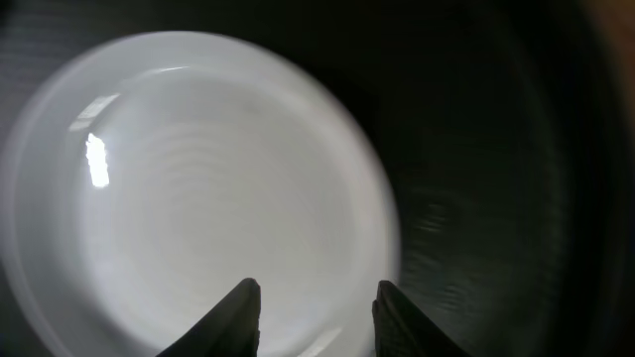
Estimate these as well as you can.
The z-distance from the camera to point 502,171 is 5.7 in.
Point 116,290 appears at a camera distance of 7.2 in.
Point 612,233 appears at a camera distance of 5.5 in.
From the lens, point 135,23 is about 6.3 in away.
Measured point to point, point 135,23 and point 116,290 are 5.7 in apart.
Looking through the camera, point 495,320 is about 6.1 in away.
By my estimate, point 87,58 is 6.5 in from the camera.
